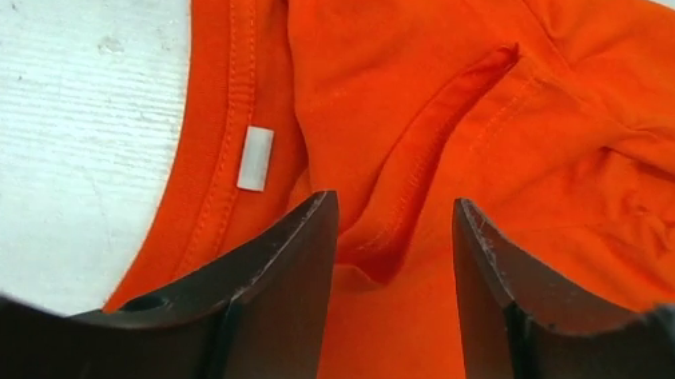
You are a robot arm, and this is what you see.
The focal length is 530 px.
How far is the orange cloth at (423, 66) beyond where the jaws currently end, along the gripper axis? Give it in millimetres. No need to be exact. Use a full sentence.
In the gripper's forward direction, the gap from the tips to the orange cloth at (423, 66) measures 100 millimeters.

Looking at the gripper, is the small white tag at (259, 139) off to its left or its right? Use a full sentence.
Compared with the jaws, the small white tag at (259, 139) is off to the left.

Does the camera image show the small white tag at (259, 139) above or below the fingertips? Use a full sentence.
The small white tag at (259, 139) appears above the fingertips in the camera image.

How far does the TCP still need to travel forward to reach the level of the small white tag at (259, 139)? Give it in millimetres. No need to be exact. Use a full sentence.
Counting only the direction the gripper points, the small white tag at (259, 139) is ahead of the jaw tips by 56 millimeters.

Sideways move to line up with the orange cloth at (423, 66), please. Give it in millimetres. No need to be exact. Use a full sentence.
The off-center distance of the orange cloth at (423, 66) from the gripper centerline is 9 millimeters right.

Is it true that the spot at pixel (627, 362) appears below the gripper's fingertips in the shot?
Yes.

